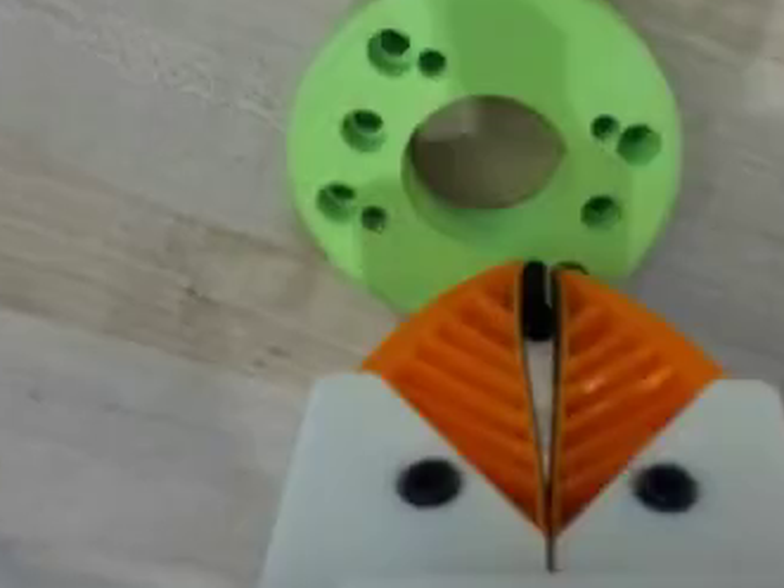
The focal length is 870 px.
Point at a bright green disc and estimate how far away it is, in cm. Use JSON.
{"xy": [484, 27], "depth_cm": 17.6}
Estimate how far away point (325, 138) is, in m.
0.188
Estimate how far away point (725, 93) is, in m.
0.208
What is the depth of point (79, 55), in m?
0.197
